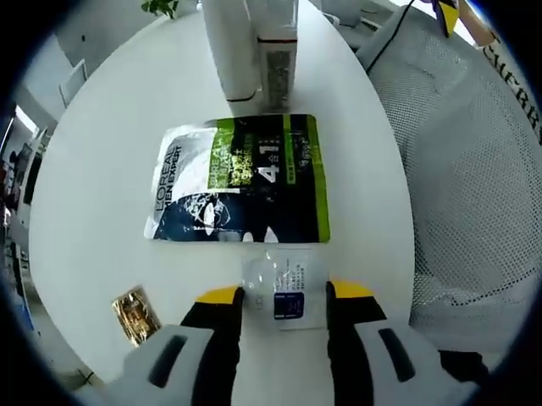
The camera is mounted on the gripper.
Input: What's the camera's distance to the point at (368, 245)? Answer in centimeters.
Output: 12.9
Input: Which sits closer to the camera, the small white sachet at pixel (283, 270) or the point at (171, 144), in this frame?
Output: small white sachet at pixel (283, 270)
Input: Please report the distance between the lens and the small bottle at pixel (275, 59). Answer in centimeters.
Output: 10.0
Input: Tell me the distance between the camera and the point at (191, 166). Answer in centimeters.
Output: 14.5
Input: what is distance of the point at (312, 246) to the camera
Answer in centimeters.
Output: 12.9
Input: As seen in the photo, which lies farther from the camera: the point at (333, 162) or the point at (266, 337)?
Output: point at (333, 162)
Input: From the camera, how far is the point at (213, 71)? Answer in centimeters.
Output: 19.1
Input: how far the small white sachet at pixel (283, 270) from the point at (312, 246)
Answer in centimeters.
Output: 2.8
